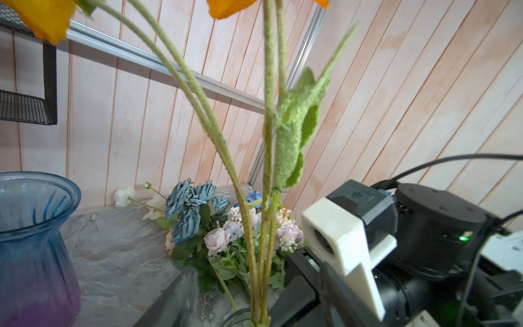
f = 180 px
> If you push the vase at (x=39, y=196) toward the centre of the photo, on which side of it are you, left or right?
left
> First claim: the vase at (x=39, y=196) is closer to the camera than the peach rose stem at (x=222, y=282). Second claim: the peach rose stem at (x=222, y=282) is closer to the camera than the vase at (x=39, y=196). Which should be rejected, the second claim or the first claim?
the second claim
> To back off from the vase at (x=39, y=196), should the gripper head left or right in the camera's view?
right
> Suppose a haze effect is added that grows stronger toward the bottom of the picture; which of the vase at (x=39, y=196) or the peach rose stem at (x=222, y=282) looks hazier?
the peach rose stem
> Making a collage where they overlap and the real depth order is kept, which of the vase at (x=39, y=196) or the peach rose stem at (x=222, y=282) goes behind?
the peach rose stem
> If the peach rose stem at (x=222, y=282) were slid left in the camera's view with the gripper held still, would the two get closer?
no
